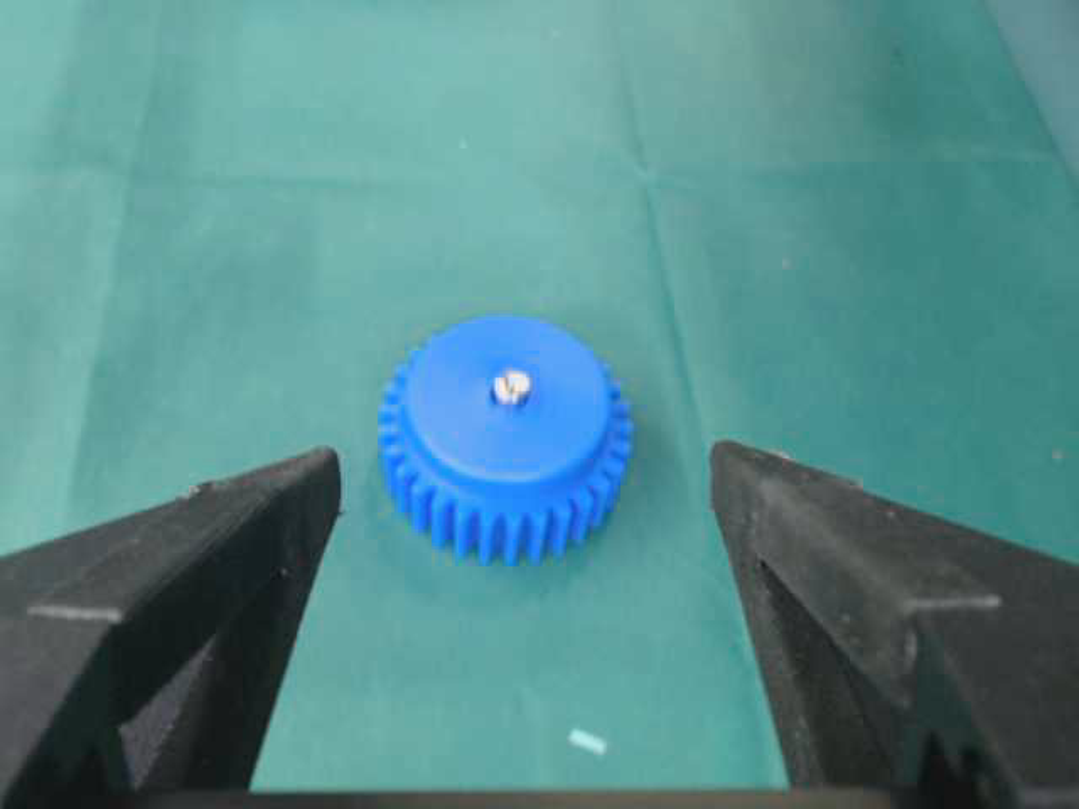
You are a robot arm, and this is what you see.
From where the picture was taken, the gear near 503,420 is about 36.7 centimeters away.
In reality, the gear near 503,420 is 8.7 centimeters wide.
